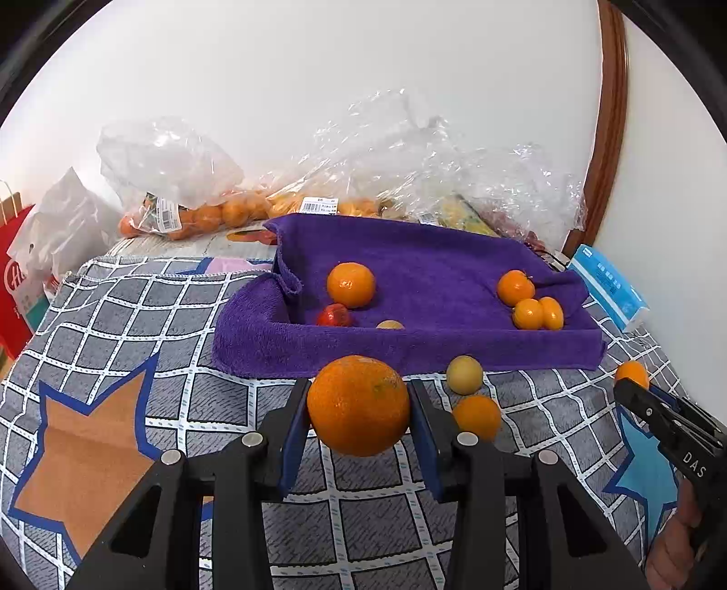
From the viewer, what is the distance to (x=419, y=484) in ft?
0.422

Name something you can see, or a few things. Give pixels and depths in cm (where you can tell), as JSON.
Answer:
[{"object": "purple towel-lined tray", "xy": [455, 350], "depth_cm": 18.4}, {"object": "yellowish fruit", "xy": [390, 325]}, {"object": "greenish-yellow fruit", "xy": [464, 375], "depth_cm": 17.2}, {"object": "small orange", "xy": [476, 416], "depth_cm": 14.3}, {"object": "small red fruit", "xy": [334, 316], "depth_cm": 19.4}]

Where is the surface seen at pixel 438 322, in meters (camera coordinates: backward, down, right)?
(-0.238, 0.007, 0.070)

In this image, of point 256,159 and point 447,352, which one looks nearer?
point 447,352

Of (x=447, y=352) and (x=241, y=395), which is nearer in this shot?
(x=241, y=395)

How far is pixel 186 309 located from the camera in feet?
0.680

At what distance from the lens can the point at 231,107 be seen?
0.321 m

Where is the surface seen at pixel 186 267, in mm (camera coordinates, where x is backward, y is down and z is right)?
(-251, -50, -180)

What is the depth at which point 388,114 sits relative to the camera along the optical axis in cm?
31.2

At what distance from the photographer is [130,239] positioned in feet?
0.995

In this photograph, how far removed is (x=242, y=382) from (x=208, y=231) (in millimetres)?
263

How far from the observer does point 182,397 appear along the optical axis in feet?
0.455

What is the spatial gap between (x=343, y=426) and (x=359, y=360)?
0.027 metres

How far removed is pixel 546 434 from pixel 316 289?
0.751ft

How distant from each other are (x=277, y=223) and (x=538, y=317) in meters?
0.288

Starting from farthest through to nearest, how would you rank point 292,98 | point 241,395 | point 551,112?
point 551,112, point 292,98, point 241,395

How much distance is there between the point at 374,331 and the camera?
0.169 meters

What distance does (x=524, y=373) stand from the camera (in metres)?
0.204
